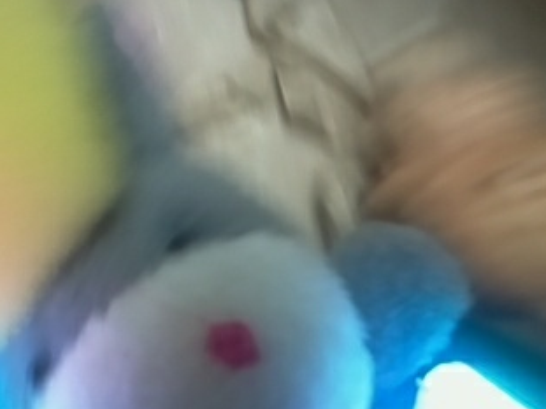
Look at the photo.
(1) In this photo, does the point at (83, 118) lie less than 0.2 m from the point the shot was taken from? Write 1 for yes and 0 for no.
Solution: 1
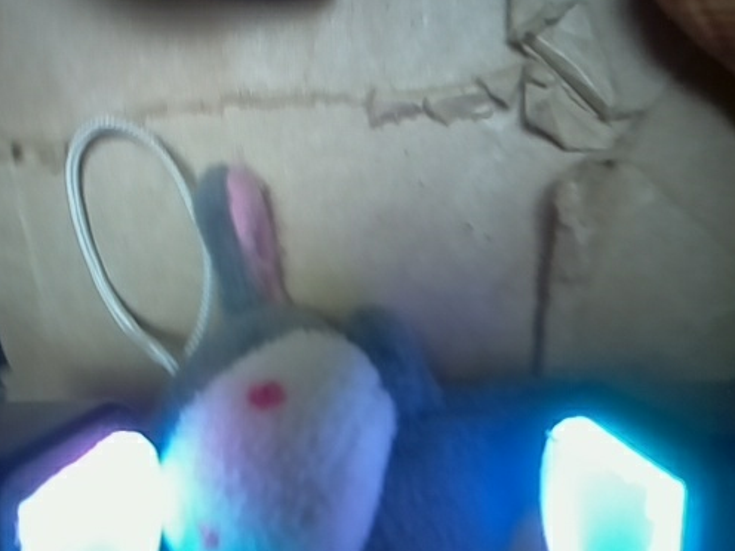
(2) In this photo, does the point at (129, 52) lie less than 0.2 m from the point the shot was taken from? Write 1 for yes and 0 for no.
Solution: 1
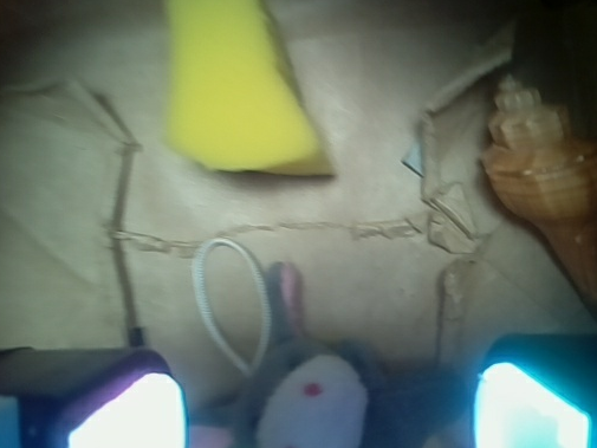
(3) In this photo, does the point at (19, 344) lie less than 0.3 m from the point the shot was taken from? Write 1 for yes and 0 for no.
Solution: 1
